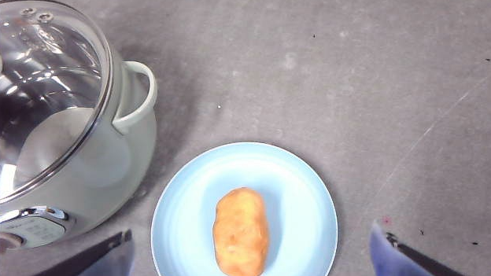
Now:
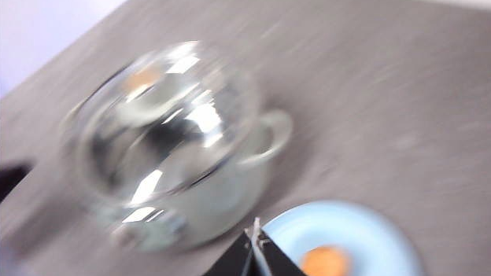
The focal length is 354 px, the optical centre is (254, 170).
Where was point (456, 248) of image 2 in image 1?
[355, 156]
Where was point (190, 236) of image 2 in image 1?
[80, 222]
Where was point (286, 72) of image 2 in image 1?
[146, 4]
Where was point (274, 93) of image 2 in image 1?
[138, 31]
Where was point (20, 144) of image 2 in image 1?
out of view
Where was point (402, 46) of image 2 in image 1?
out of view
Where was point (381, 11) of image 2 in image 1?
out of view
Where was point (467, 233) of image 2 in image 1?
[362, 140]
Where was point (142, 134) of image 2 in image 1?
out of view
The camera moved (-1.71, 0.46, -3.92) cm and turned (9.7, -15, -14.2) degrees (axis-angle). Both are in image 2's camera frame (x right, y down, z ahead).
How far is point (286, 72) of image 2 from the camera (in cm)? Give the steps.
In image 1: (146, 4)
Lens distortion: small
With the camera's turn undone = (146, 4) rotated by (-9.7, 15, 14.2) degrees = (277, 67)
Disparity in x = 277 - 286 = -9 px, too small to triangulate
Estimated depth ~ 64.1 cm
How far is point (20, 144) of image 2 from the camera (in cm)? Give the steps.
In image 1: out of view, so can't triangulate
Estimated depth ~ 65.4 cm
